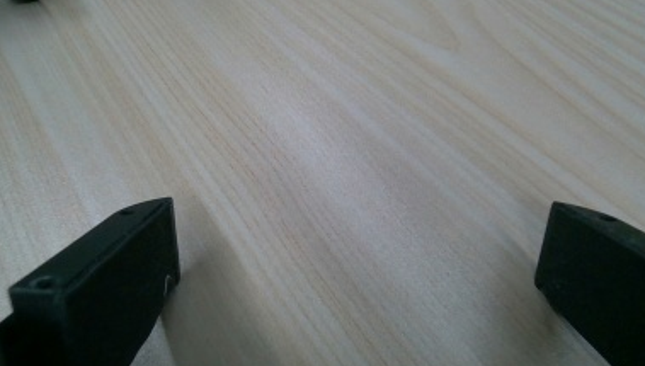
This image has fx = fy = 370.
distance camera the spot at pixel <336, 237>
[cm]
10.2 centimeters
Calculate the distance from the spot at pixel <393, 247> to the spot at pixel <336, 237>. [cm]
1.6 centimeters
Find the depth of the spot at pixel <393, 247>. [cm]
10.0 centimeters
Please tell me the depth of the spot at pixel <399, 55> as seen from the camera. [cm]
13.2 centimeters
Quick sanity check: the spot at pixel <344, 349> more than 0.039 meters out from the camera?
yes
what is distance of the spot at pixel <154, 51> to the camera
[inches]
5.3 inches
